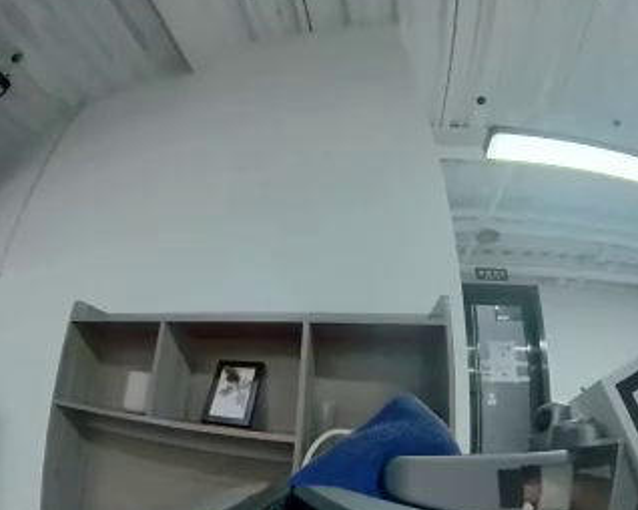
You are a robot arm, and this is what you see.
Which is the more distant of the spot at pixel (209, 480) and the spot at pixel (199, 354)?
A) the spot at pixel (209, 480) B) the spot at pixel (199, 354)
Answer:
B
How far do you reckon the spot at pixel (209, 480) is from the spot at pixel (199, 354)?
A) 0.304 m B) 1.090 m C) 0.161 m D) 0.576 m
Answer:
A
Who's closer to the camera, the spot at pixel (149, 392) or the spot at pixel (536, 312)?
A) the spot at pixel (149, 392) B) the spot at pixel (536, 312)
Answer:
A
What is the distance between the camera and the spot at pixel (167, 171)?
A) 0.786 m B) 1.113 m C) 0.555 m
Answer:
B
the depth at the spot at pixel (151, 440)?
A) 0.148 m B) 0.076 m C) 0.560 m D) 0.288 m
Answer:
C
camera to the spot at pixel (315, 408) distance pls
A) 0.567 m B) 1.078 m C) 2.051 m D) 3.902 m
Answer:
A
